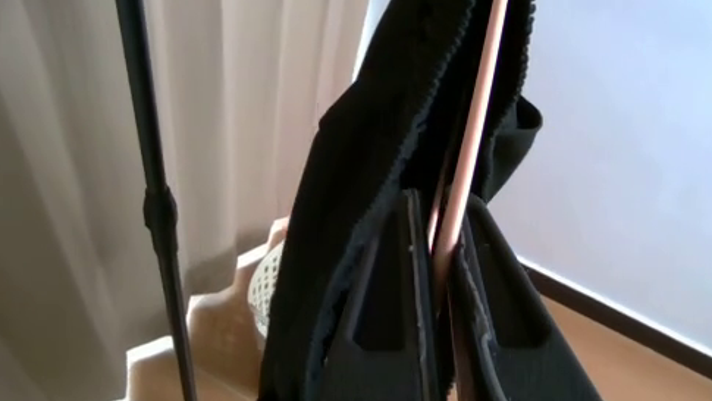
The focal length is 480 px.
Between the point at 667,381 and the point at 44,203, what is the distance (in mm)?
1613

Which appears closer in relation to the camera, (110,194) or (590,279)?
(110,194)

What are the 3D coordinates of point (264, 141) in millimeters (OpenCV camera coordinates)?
(-227, -146, 1228)

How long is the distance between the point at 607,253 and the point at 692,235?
22.8 centimetres

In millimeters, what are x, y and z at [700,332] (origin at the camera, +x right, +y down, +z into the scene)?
(1002, 383, 1285)

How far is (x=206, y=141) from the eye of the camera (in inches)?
39.57

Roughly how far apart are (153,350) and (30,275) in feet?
1.705

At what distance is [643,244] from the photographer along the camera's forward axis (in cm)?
126.2

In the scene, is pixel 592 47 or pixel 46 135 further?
pixel 592 47

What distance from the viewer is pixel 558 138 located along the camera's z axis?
4.145 ft

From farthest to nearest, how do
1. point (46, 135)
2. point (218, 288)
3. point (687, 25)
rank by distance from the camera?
point (218, 288) > point (687, 25) > point (46, 135)

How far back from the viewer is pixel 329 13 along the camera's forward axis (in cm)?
120.9

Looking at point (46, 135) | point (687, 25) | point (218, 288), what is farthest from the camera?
point (218, 288)

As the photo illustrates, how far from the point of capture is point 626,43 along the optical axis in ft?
3.492

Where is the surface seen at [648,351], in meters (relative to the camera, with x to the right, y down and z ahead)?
(0.920, 0.477, 1.407)

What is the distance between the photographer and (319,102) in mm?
1383

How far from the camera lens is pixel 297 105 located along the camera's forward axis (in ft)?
4.215

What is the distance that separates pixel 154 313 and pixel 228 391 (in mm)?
276

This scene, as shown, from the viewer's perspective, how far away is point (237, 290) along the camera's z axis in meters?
1.450

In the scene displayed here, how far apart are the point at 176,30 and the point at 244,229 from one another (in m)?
0.674

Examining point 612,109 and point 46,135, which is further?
point 612,109

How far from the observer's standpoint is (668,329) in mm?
1341

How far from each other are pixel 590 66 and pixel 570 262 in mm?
601
